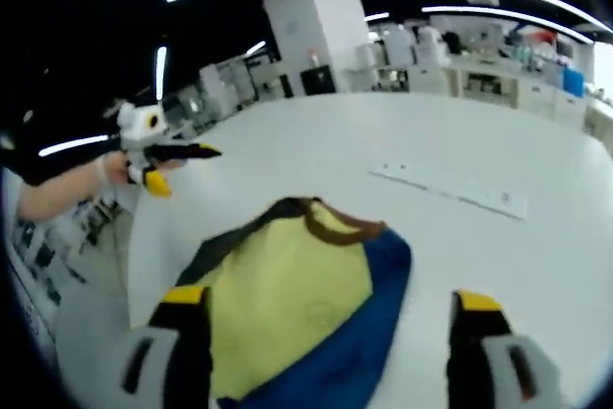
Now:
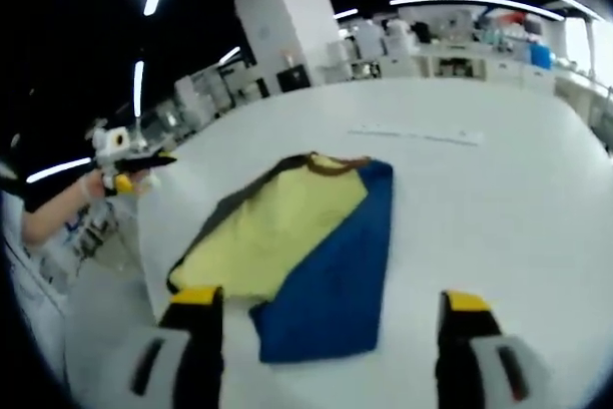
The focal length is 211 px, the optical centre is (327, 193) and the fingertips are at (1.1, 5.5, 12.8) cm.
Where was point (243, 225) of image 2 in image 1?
[223, 285]
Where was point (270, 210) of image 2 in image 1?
[255, 275]
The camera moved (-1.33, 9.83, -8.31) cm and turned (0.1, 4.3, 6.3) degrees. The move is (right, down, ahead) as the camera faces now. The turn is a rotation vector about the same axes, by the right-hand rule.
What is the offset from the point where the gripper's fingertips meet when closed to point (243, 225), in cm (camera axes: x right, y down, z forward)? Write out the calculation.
Match in image 1: (223, 285)
Lens distortion: too large to triangulate
Depth by eye: about 32.5 cm
Right of the camera: about -13.7 cm
Down from the camera: about 5.1 cm
From the fingertips = (right, down, depth) - fingertips = (-13.7, 5.1, 32.5) - (1.1, 5.5, 12.8) = (-14.8, -0.4, 19.7) cm
Would closing now pinch that exact spot? no
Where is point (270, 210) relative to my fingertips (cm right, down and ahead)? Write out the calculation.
Match in image 1: (255, 275)
Lens distortion: too large to triangulate
Depth by eye: about 33.7 cm
Right of the camera = (x - centre x) * depth / focal length = (270 - 327) * 33.7 / 211 = -9.1 cm
Down from the camera = (y - centre y) * depth / focal length = (210 - 193) * 33.7 / 211 = 2.7 cm
From the fingertips = (right, down, depth) - fingertips = (-9.1, 2.7, 33.7) - (1.1, 5.5, 12.8) = (-10.2, -2.8, 20.9) cm
Would closing now pinch that exact spot? no
